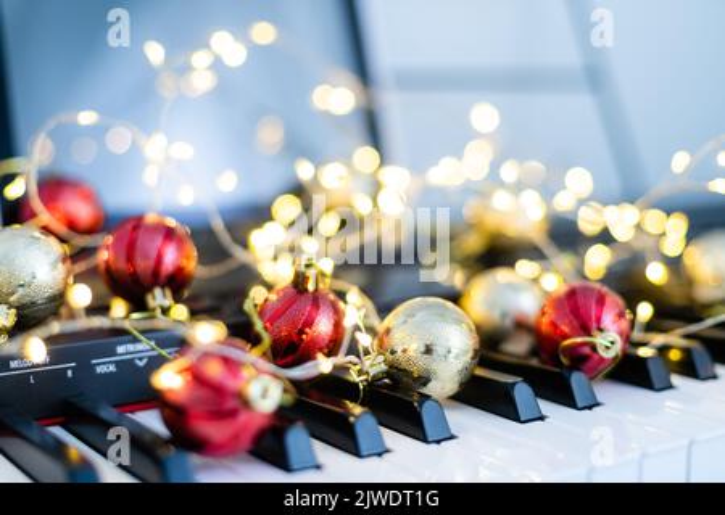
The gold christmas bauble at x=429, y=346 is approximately 30 millimeters in width.
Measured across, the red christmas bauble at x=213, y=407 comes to 29 millimeters.
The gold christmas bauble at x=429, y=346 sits 445 millimeters from the camera.
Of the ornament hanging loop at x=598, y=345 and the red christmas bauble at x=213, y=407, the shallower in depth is the red christmas bauble.
